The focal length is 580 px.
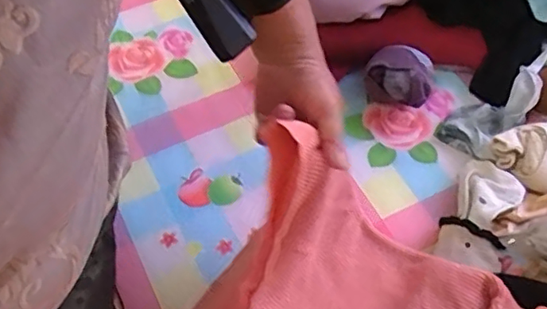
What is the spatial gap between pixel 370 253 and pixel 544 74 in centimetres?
32.3

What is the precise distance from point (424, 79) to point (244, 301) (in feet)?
1.225

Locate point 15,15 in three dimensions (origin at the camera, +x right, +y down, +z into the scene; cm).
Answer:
(-9.5, -5.1, 21.3)

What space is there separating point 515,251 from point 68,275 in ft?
1.545

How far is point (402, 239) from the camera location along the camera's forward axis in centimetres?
62.4

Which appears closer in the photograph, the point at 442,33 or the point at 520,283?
the point at 520,283

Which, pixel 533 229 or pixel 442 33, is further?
pixel 442 33

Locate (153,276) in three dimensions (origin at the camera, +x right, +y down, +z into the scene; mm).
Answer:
(-125, 127, 603)

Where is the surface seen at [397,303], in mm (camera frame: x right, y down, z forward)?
(124, 147, 577)

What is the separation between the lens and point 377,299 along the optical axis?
583mm

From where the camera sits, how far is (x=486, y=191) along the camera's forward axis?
626 millimetres

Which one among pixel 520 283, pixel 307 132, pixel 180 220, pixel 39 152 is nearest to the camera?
pixel 39 152

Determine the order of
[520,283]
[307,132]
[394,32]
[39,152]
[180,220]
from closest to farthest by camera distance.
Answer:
[39,152]
[307,132]
[520,283]
[180,220]
[394,32]

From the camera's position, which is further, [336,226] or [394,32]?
[394,32]

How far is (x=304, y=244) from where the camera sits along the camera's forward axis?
1.799 ft

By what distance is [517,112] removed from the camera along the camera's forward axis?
69.8 centimetres

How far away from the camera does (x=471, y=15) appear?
2.406 ft

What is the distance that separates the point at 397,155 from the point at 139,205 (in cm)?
30.8

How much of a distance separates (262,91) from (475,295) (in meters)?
0.284

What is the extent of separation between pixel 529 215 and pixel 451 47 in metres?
0.241

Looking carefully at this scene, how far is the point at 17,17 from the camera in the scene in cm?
21.4

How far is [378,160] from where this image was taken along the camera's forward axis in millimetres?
693

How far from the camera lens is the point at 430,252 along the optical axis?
60.8 centimetres
